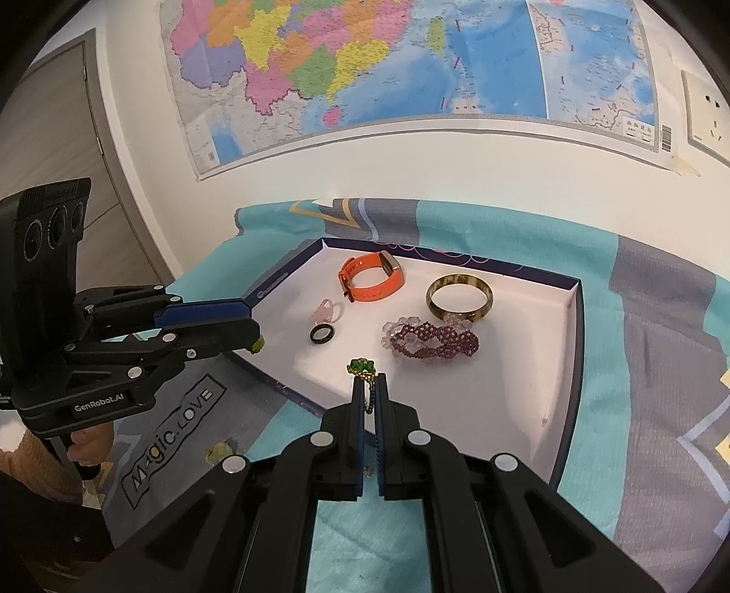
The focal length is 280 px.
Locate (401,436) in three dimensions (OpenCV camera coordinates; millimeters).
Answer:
(11, 39, 83)

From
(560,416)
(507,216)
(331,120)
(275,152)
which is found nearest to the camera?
(560,416)

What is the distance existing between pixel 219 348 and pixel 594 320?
11.24 inches

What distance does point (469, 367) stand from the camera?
0.20m

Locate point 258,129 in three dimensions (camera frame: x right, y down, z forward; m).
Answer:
(-0.196, -0.337, 0.397)

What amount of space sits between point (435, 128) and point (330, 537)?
1.281 ft

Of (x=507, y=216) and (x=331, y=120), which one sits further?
(x=331, y=120)

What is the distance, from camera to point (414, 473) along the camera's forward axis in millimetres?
70

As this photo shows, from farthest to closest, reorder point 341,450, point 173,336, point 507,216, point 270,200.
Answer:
1. point 270,200
2. point 507,216
3. point 173,336
4. point 341,450

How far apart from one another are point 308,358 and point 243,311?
0.09 m

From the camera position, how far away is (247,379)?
9.19 inches

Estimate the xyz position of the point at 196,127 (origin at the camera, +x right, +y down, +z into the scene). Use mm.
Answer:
(-413, -459, 470)

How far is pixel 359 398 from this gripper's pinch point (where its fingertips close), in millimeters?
26

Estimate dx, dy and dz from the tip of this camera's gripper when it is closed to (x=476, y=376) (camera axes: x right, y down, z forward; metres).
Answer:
(0.078, 0.007, 0.059)

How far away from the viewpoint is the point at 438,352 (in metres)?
0.20

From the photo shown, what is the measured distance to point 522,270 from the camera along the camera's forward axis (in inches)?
8.77

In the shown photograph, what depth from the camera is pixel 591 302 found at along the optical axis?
20.3cm

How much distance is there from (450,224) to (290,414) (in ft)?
0.90

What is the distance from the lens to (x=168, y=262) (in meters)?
1.17

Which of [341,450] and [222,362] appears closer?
[341,450]

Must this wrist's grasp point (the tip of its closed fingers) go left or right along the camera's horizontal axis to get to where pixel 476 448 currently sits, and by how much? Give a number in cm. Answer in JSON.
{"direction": "right", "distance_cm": 6.7}

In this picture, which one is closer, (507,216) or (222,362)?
(222,362)

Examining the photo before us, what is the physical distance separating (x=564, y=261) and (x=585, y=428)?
7.86 inches

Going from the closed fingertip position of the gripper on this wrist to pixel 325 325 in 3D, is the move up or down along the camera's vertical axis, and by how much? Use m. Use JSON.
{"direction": "up", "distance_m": 0.028}

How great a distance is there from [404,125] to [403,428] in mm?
337

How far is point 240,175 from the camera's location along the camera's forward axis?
50.9cm

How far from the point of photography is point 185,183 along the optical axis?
663 millimetres
